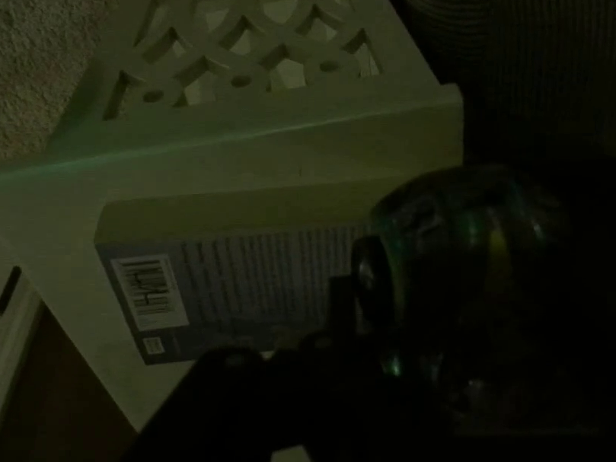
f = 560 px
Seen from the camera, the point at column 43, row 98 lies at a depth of 1074 millimeters.
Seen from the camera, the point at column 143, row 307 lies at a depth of 318 millimeters.
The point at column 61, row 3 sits 972 millimeters from the camera.
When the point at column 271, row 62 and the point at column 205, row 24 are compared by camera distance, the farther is the point at column 205, row 24.
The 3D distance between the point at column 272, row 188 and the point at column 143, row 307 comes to 98 millimeters.
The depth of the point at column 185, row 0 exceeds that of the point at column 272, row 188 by 203 millimeters.
